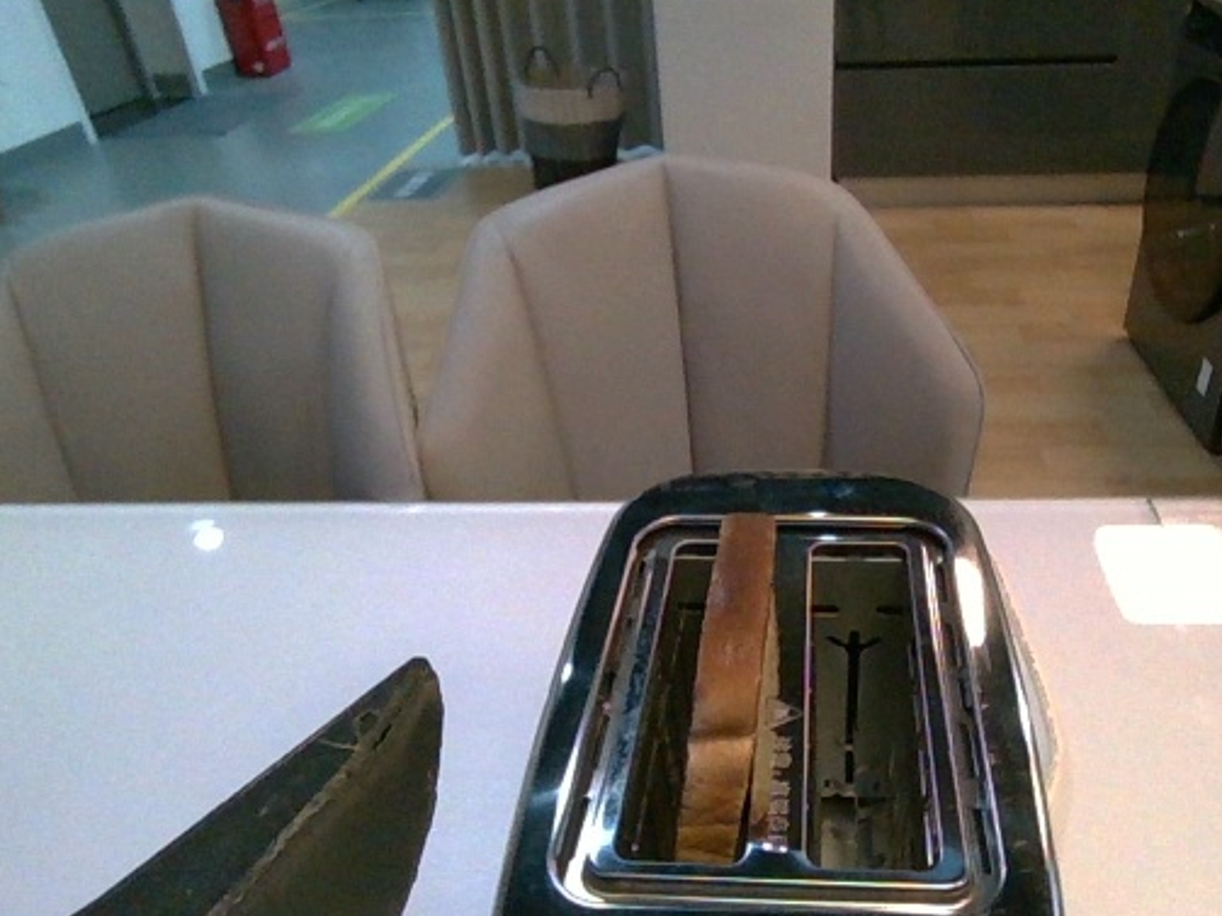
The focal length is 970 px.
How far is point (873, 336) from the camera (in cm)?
87.6
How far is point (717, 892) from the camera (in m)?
0.25
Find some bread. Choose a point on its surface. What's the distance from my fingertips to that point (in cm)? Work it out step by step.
Where the fingertips would meet: at (833, 700), depth ≈ 10.0 cm
Bread: at (730, 676), depth ≈ 27.2 cm
Ahead = object depth − fingertip depth = 27.2 − 10.0 = 17.2 cm
Right of the fingertips ≈ -1.6 cm
Down from the fingertips ≈ 3.2 cm
Distance = √(ahead² + right² + down²) = √(17.2² + (-1.6)² + 3.2²) = 17.6 cm
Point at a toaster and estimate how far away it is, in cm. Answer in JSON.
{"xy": [783, 790], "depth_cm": 27.3}
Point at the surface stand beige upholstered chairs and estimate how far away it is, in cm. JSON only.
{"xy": [688, 326], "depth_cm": 90.4}
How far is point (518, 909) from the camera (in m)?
0.24
